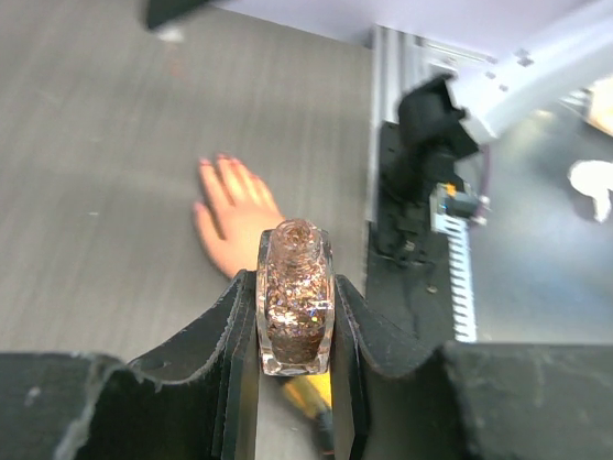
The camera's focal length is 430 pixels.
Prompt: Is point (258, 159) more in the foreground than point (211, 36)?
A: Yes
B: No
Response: A

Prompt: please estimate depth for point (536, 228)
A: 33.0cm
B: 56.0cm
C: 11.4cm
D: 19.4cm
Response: B

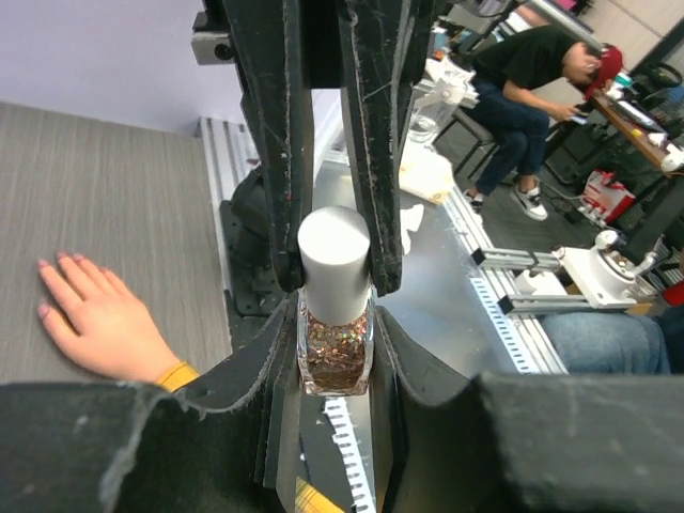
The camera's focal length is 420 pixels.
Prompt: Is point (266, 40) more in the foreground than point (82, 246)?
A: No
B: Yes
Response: B

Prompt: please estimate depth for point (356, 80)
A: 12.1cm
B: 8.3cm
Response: B

